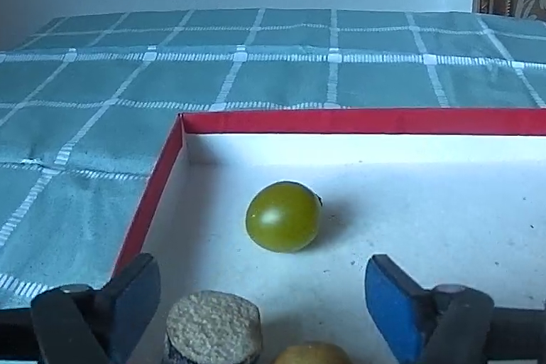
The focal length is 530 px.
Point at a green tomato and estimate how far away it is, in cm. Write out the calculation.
Pixel: (283, 217)
Opposite edges: (246, 210), (320, 223)
Size in pixels = √((320 − 246)² + (223 − 210)²) = 75 px
Actual size ≈ 3.5 cm
Depth = focal length × actual size ÷ size in pixels = 530 × 3.5 ÷ 75 = 24.7 cm
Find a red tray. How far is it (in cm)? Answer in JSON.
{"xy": [393, 119], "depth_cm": 31.5}
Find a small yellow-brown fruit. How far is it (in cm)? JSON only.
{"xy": [312, 362], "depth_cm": 16.5}
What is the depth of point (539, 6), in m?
0.836
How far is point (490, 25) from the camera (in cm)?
58.2
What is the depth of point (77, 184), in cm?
31.5
